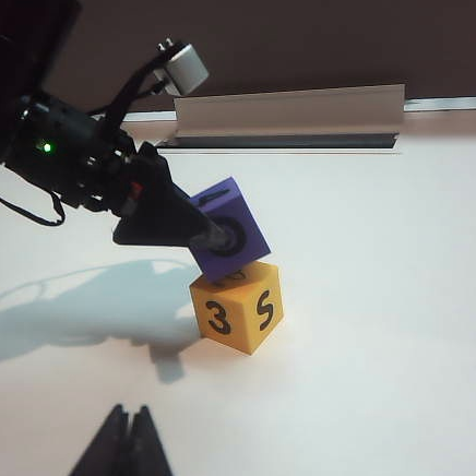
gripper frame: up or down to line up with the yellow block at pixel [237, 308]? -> down
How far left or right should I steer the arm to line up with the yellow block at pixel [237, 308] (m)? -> right: 0.047 m
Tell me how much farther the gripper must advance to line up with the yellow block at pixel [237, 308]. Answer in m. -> about 0.215 m
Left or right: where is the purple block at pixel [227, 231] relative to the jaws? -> right
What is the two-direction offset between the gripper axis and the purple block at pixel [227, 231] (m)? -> right: 0.038 m and down: 0.099 m
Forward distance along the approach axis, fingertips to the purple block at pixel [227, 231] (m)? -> about 0.235 m
